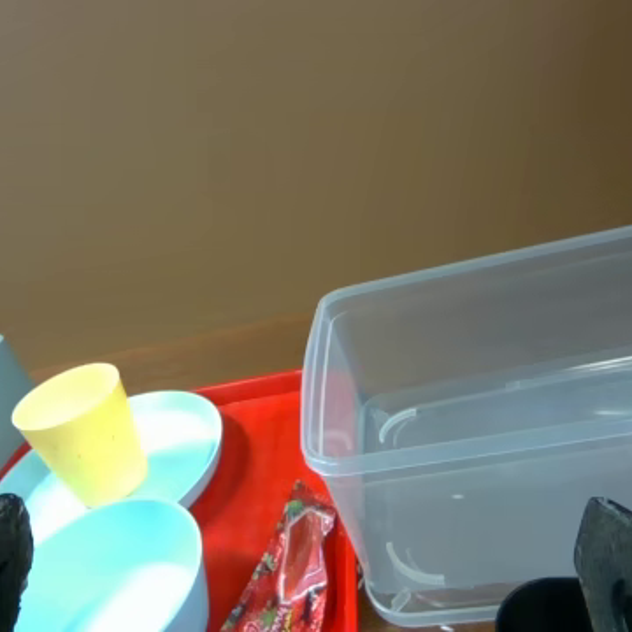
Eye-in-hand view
Prompt: Align with the red tray at (236,509): left or right?
Response: Left.

Prompt: Is the cup at (72,420) sitting left or right of the fingertips?
Response: Left.

Prompt: Project the fingertip-to-red tray at (236,509) vector onto the approach axis: how long is it (cm)?
Response: 21.6 centimetres.

Prompt: would 40 centimetres of forward travel leave the gripper short of the cup at (72,420)
Response: No.

